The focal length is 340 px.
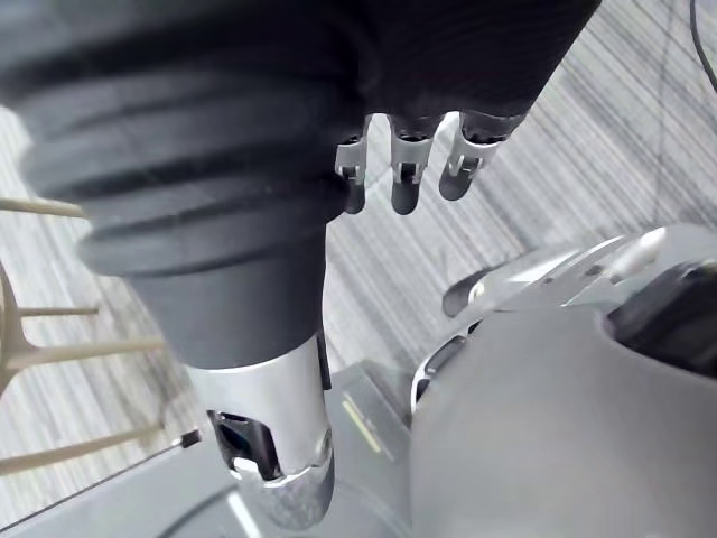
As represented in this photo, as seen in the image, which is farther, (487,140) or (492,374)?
(492,374)

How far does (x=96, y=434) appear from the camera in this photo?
106.3 centimetres

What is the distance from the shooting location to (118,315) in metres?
0.996

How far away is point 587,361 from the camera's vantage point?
0.473 ft

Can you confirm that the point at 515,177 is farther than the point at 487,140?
Yes

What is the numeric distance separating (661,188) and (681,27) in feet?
0.776

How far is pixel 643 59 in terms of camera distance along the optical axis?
0.498 m

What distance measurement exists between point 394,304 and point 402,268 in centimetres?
6.9

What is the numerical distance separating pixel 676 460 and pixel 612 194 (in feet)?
1.765

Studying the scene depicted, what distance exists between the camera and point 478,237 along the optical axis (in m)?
0.583

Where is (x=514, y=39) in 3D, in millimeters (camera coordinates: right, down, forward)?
(34, -50, 70)

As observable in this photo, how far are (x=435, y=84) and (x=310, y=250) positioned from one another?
5.2cm

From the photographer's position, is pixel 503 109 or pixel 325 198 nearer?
pixel 325 198

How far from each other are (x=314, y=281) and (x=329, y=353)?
651 mm

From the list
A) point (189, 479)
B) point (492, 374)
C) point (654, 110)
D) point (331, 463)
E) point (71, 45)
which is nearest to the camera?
point (71, 45)

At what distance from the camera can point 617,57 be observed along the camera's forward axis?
511mm

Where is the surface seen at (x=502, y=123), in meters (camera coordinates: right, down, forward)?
(0.051, -0.054, 0.116)

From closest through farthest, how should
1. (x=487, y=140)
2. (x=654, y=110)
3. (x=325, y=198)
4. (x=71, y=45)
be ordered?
(x=71, y=45) → (x=325, y=198) → (x=487, y=140) → (x=654, y=110)

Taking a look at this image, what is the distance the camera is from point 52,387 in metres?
1.173

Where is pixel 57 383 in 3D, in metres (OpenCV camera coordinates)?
(-0.992, 0.340, 1.158)

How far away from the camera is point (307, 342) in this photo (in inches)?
2.78

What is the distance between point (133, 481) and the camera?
28.0 cm

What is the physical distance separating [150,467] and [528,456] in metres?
0.305
